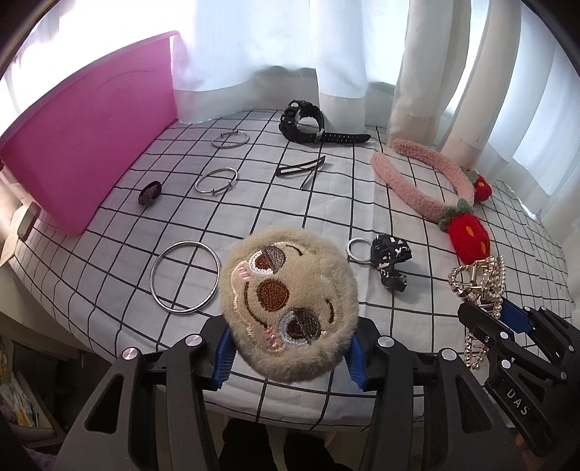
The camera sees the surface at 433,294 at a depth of 19 cm.
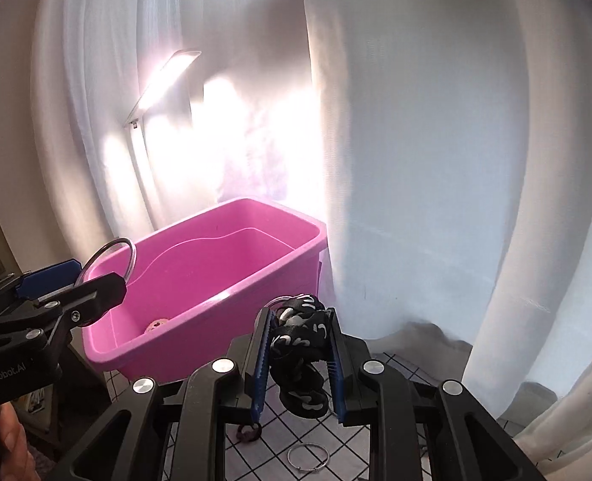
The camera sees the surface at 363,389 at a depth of 7 cm.
